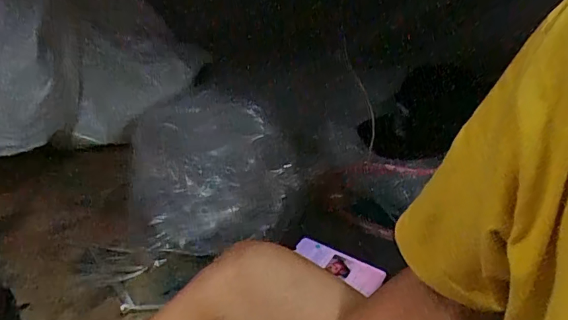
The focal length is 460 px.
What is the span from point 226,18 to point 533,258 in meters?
0.369

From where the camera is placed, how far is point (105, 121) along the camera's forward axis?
35.18 inches

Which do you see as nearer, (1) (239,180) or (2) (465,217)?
(2) (465,217)

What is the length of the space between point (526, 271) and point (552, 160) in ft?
0.222

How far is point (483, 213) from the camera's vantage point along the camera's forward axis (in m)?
0.321

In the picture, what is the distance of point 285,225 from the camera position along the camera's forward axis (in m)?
0.775

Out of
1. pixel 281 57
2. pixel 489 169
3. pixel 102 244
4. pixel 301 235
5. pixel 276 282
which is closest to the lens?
pixel 489 169

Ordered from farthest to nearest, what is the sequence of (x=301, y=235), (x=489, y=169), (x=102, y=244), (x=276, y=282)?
(x=301, y=235), (x=102, y=244), (x=276, y=282), (x=489, y=169)

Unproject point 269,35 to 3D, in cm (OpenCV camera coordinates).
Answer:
(-1.8, -15.2, 55.4)

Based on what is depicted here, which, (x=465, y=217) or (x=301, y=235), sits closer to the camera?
(x=465, y=217)

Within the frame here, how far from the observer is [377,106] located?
0.712 metres

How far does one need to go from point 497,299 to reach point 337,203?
0.467 metres

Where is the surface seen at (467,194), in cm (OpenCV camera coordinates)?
(13.4, 2.5, 33.3)

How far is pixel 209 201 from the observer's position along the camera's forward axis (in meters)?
0.752

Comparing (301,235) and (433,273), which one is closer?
(433,273)

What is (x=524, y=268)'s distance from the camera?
0.264 m

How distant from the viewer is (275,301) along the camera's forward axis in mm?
483

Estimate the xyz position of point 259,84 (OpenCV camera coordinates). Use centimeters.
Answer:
(-3.8, -11.7, 70.7)

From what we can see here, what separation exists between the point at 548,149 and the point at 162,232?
0.604 meters

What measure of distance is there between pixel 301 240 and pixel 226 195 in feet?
0.491

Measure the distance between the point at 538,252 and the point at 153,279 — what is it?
0.600m

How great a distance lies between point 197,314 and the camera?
480 mm

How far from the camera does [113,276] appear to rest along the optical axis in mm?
702
